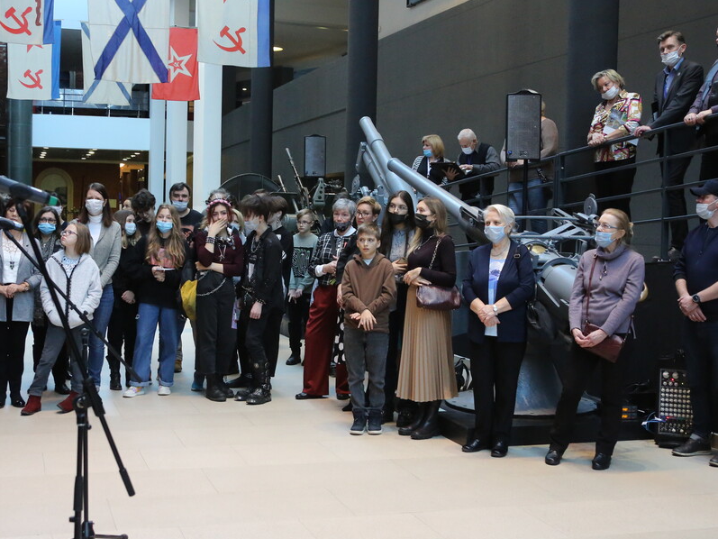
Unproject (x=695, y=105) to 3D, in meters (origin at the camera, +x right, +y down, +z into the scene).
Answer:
(2.65, -1.29, 7.51)

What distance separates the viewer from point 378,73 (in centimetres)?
1935

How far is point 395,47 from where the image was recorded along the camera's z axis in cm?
1853

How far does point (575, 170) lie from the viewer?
9.59m

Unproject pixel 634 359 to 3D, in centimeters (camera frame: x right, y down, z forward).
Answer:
(225, 73, 782)

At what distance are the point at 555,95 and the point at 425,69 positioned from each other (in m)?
4.58

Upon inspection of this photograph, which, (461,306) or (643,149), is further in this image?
(643,149)

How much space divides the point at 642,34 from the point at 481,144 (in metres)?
2.45

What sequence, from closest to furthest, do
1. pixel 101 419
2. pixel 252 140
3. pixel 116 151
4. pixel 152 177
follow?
pixel 101 419 < pixel 252 140 < pixel 152 177 < pixel 116 151

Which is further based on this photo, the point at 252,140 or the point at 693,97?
the point at 252,140

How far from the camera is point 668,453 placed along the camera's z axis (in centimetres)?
683

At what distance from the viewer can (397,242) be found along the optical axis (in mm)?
7620

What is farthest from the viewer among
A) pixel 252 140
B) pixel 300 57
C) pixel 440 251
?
pixel 300 57

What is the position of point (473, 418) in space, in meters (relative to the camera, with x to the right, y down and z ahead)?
(0.86, 1.13, 7.20)

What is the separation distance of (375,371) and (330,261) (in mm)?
1597

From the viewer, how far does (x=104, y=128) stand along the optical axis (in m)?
34.8

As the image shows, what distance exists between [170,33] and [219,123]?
7703 mm

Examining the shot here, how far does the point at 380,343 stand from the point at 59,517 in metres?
3.01

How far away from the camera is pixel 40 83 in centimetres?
1703

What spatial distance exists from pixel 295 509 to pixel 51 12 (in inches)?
400

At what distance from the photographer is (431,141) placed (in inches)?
434

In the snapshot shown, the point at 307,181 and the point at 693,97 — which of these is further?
the point at 307,181

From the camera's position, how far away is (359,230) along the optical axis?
7358 mm
